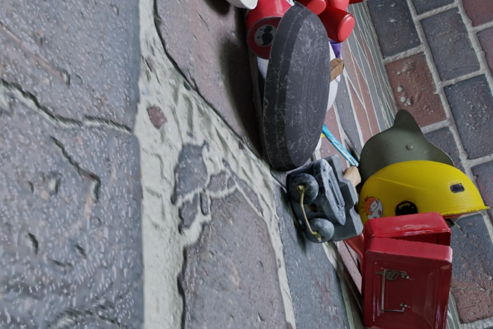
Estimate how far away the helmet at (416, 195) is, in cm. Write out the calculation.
Edges: (358, 204), (481, 197)
Actual span ≈ 22.4 cm
Span in pixels = √((481 − 358)² + (204 − 197)²) = 123 px
Focal length ≈ 630 px
Distance = focal length × actual span / span in pixels = 630 × 22.4 / 123 = 114.7 cm
